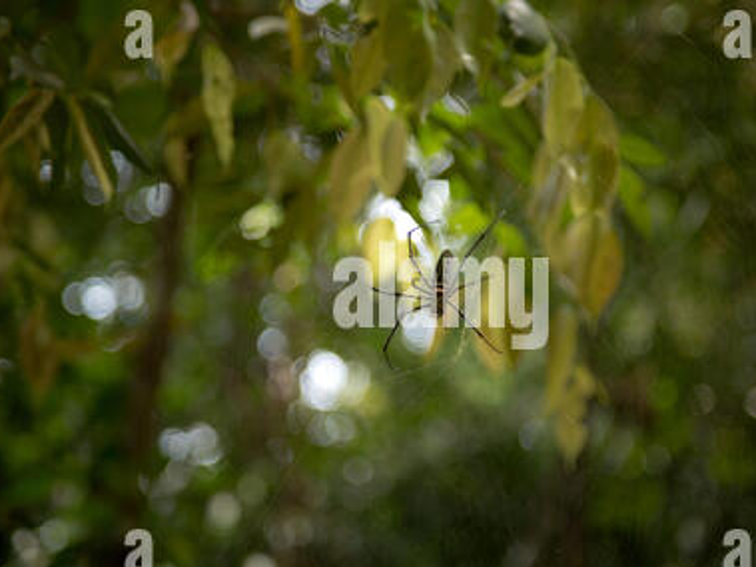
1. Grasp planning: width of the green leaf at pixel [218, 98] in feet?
About 0.1 ft.
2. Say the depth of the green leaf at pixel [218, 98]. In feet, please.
That's 4.0 ft.
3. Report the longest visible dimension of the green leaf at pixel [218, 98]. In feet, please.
Around 0.4 ft long.
